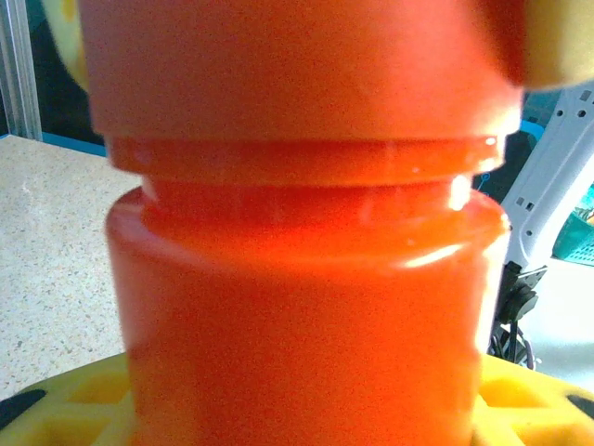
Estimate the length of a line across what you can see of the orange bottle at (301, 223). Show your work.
True size: about 6.0 cm
Edge pixels: (107, 223), (506, 223)
Apparent size = 506 - 107 = 399 px
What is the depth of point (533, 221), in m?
0.356
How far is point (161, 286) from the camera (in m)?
0.047
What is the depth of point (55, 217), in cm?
48.8
